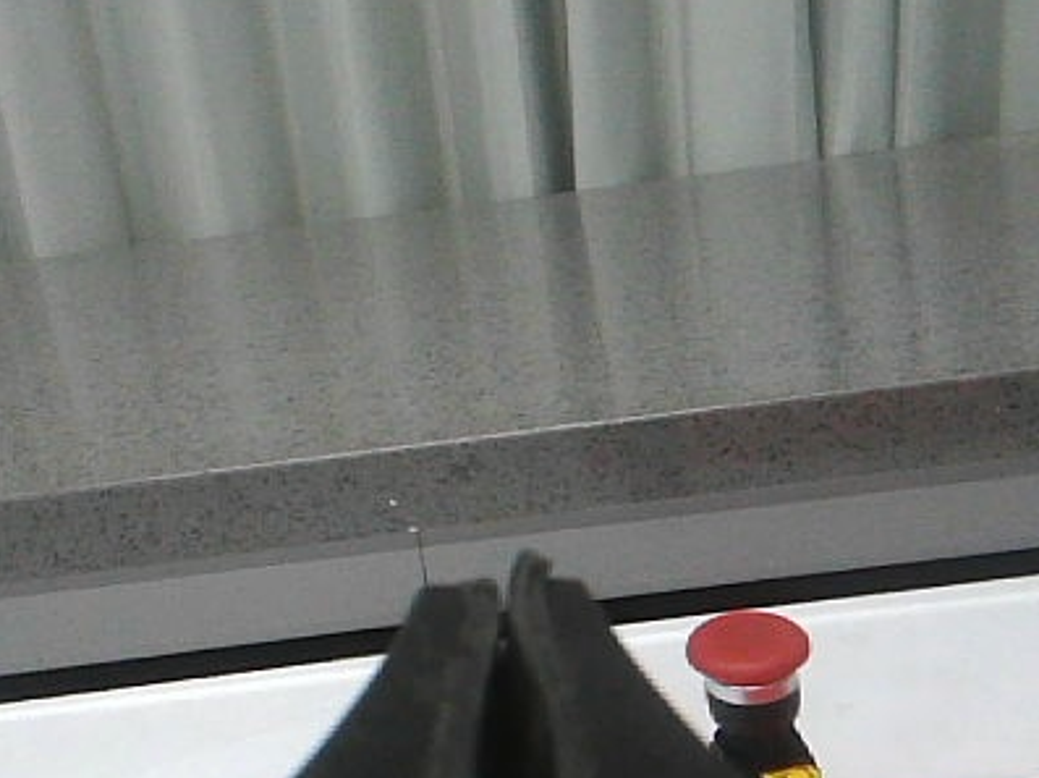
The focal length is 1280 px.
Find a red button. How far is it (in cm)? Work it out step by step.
Location: (744, 648)
Opposite edges: (686, 648), (810, 648)
Apparent size = 810 - 686 = 124 px
Actual size ~ 3.8 cm
Depth = focal length * actual size / apparent size = 1280 * 3.8 / 124 = 39.2 cm
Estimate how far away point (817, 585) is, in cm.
58.6
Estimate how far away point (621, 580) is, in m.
0.58
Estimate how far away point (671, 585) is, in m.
0.58
